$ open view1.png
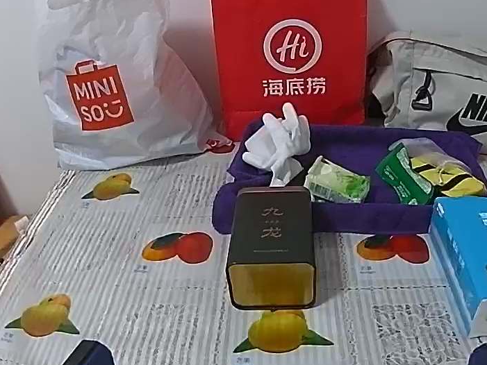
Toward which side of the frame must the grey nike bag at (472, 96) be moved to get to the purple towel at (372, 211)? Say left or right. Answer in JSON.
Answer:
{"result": "left"}
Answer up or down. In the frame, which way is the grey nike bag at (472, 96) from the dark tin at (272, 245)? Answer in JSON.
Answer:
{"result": "up"}
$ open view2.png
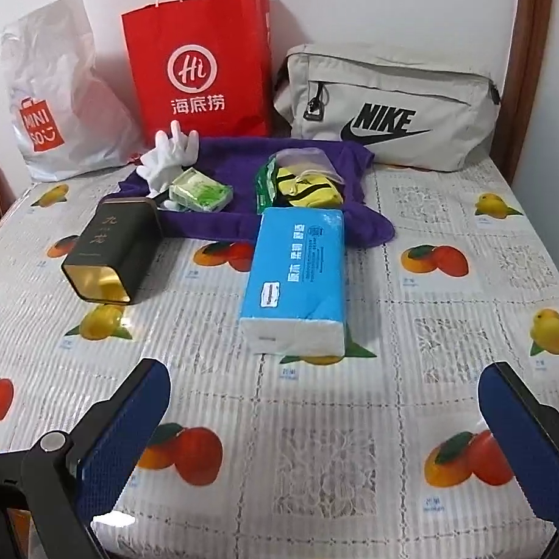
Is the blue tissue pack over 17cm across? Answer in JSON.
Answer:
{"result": false}
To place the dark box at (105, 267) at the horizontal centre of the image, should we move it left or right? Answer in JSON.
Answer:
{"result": "right"}
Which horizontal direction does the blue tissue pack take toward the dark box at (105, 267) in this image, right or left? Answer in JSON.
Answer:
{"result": "left"}
